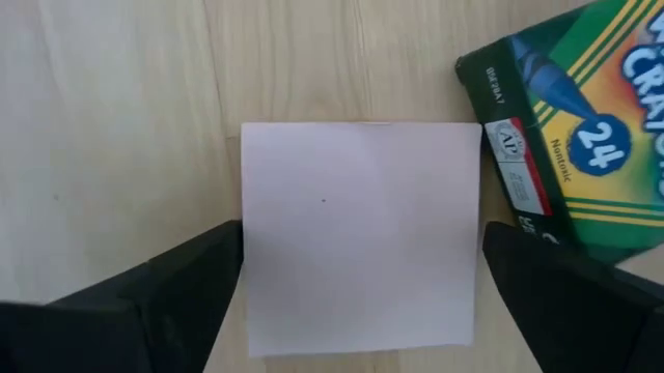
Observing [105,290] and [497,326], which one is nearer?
[105,290]

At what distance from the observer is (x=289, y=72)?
0.349 ft

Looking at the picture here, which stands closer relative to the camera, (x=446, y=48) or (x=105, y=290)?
(x=105, y=290)

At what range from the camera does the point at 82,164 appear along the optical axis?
0.101 meters

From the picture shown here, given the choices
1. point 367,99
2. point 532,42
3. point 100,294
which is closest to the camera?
point 100,294

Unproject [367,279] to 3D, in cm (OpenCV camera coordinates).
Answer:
(1.1, 3.0, 10.9)

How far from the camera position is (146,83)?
102 millimetres

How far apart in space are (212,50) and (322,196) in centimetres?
5.7

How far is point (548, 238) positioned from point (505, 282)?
2.4 cm

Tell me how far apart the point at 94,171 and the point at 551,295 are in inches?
5.16

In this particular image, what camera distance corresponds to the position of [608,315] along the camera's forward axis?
0.215 ft

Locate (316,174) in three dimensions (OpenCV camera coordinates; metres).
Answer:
(-0.005, -0.004, 0.106)

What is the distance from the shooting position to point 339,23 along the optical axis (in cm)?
10.7

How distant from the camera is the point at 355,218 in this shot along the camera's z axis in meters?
0.108

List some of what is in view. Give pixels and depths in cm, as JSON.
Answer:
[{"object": "green-and-yellow crayon box", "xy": [581, 135], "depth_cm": 9.2}]

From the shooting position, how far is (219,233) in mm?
100

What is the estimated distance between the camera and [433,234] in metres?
0.111

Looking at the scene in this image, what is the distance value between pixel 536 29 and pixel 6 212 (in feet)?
0.529
